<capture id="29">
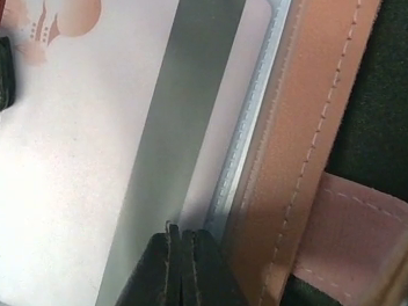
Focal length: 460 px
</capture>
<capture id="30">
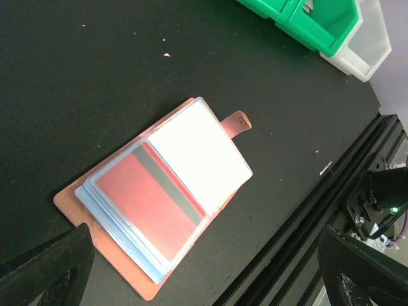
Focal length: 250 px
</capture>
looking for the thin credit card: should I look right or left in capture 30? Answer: left
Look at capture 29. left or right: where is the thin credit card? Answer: left
